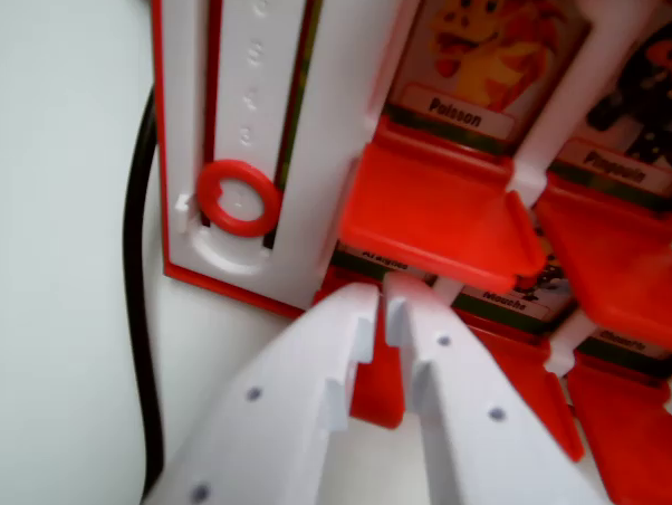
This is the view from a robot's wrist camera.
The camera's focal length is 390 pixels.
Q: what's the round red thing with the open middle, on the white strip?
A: a red ring-shaped slider
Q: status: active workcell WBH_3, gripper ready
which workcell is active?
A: WBH_3
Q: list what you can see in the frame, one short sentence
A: A red and white game board with picture cards and red flaps, a red ring, a black cable and pale gripper fingers on a white surface.
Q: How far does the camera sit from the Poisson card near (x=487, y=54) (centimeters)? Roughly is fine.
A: 6cm
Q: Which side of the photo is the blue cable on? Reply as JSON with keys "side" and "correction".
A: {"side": "left", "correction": "the cable is black, not blue"}
